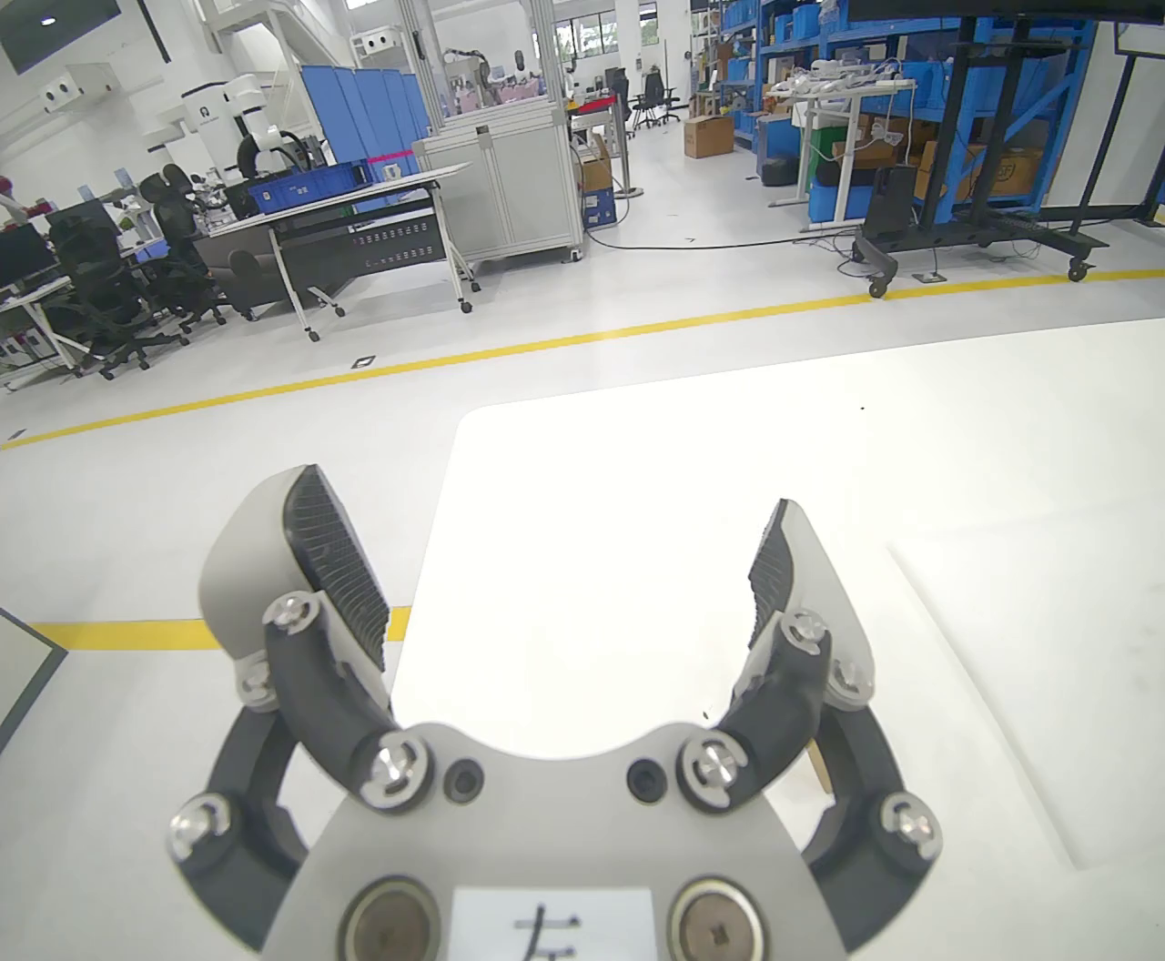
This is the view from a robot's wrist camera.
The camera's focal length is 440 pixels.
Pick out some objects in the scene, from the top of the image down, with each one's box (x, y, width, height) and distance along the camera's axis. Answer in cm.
blue plastic bin: [792, 3, 28, 37]; 299.7 cm
black rolling tv stand: [853, 17, 255, 281]; 189.7 cm
white folding table: [768, 78, 147, 152]; 266.7 cm
cardboard box: [684, 116, 50, 42]; 490.7 cm
cardboard box: [579, 134, 34, 60]; 338.1 cm
cardboard box: [915, 140, 128, 62]; 196.1 cm
blue plastic bin: [248, 160, 125, 53]; 219.7 cm
black office chair: [139, 164, 90, 170]; 325.9 cm
blue plastic bin: [808, 177, 65, 46]; 275.4 cm
blue plastic bin: [582, 187, 34, 41]; 349.2 cm
white folding table: [392, 320, 773, 641]; 31.2 cm

